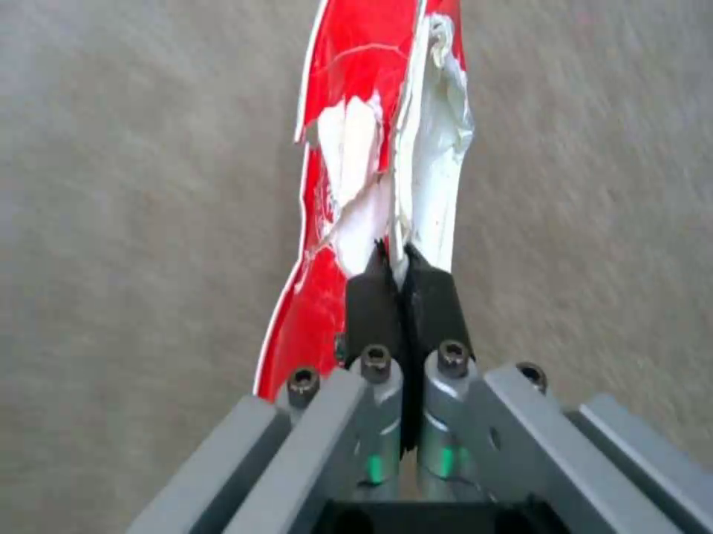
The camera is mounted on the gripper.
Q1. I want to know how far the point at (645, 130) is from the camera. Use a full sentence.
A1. The estimated depth of the point at (645, 130) from the camera is 253 millimetres.

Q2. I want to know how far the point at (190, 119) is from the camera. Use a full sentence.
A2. The estimated depth of the point at (190, 119) from the camera is 276 millimetres.

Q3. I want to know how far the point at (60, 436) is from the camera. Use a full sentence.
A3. The estimated depth of the point at (60, 436) from the camera is 219 millimetres.

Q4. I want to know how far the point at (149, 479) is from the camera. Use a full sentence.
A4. The estimated depth of the point at (149, 479) from the camera is 209 millimetres.

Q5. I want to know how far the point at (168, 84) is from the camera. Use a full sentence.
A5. The estimated depth of the point at (168, 84) from the camera is 286 millimetres.

